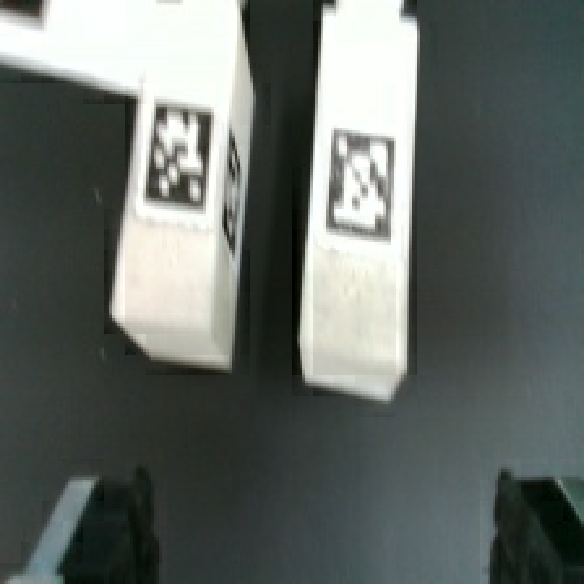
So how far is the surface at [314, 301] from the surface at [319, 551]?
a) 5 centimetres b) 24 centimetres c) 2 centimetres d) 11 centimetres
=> a
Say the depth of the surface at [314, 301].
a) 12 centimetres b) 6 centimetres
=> a
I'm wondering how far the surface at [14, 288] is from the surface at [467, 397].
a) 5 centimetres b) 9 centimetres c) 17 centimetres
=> c
